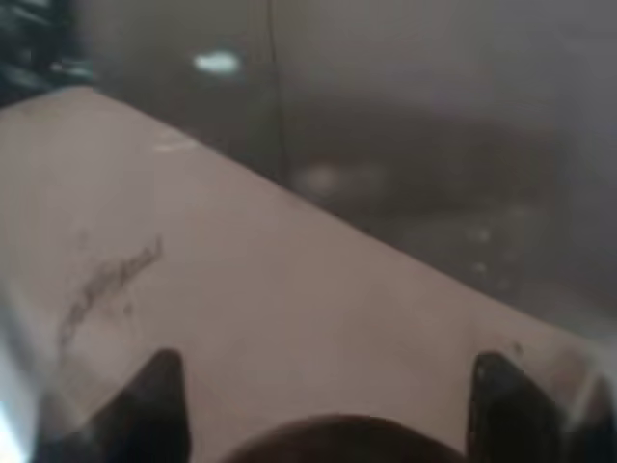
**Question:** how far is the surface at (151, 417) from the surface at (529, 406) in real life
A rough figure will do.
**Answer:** I get 6 cm.

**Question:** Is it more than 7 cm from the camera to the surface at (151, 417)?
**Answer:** Yes.

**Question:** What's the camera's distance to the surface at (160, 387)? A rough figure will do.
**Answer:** Depth: 11 cm.

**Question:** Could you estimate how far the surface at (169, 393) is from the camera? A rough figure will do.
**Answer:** That's 11 cm.

